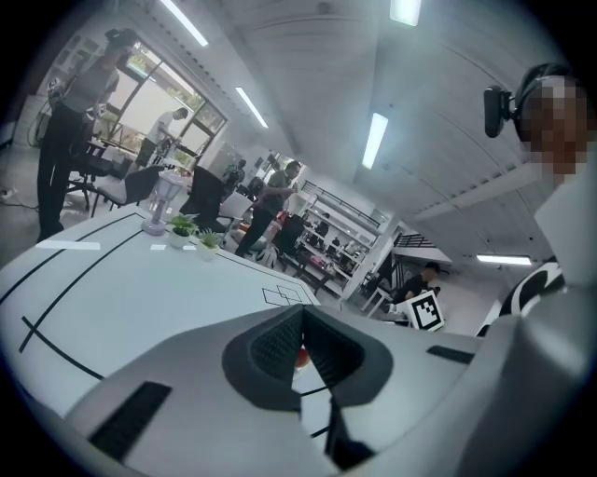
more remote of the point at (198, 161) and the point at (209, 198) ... The point at (198, 161)
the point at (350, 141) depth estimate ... 7.5 ft
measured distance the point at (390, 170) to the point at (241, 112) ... 13.8 ft
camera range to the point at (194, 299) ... 0.8 ft
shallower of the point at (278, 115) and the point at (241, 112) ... The point at (278, 115)
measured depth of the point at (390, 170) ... 7.6 ft
